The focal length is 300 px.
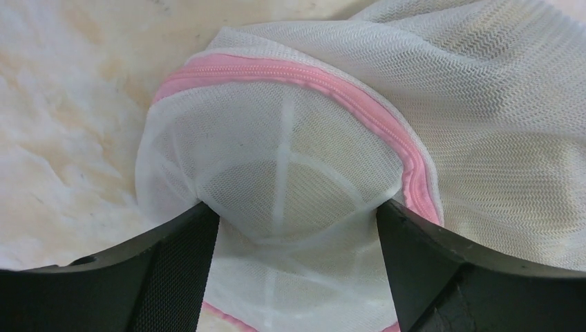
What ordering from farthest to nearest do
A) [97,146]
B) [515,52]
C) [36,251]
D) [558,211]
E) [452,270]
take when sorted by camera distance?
[36,251], [97,146], [558,211], [515,52], [452,270]

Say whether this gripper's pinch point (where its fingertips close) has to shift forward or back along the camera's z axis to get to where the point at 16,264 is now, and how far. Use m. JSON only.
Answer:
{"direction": "forward", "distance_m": 0.022}

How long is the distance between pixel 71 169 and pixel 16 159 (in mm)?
24

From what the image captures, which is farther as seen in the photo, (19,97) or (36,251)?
(36,251)

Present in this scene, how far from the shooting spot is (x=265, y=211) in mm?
134

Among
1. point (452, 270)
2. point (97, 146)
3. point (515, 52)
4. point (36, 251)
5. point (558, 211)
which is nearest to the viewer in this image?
point (452, 270)

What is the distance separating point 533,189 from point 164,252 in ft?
0.454

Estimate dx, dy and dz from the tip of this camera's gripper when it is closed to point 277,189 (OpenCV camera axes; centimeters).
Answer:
(-0.9, -0.9, -1.9)

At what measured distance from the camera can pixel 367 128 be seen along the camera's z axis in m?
0.119

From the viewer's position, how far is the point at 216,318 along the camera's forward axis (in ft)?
0.653

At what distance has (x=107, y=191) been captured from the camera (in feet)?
0.507

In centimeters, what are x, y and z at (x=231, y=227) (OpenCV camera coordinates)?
(-3.2, 3.0, 14.3)

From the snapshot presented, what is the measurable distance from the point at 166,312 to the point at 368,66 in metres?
0.107

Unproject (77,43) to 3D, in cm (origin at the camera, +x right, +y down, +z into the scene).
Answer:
(-9.2, -5.1, 12.4)

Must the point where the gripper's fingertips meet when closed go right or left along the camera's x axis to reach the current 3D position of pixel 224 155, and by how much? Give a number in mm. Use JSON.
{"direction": "left", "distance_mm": 31}

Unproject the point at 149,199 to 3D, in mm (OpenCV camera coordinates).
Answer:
(-75, 17, 150)

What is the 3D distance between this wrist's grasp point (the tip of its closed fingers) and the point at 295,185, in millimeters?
23

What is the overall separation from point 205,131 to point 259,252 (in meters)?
0.063

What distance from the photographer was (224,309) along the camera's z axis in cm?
17.0

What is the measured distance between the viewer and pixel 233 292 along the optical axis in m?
0.161

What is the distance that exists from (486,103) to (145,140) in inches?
5.50

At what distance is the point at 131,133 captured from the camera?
142mm

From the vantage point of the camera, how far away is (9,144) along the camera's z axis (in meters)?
0.140

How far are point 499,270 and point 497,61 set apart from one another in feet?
0.232

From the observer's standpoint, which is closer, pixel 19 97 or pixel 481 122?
pixel 481 122

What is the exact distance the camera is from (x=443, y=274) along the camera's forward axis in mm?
81

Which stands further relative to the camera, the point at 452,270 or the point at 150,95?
the point at 150,95
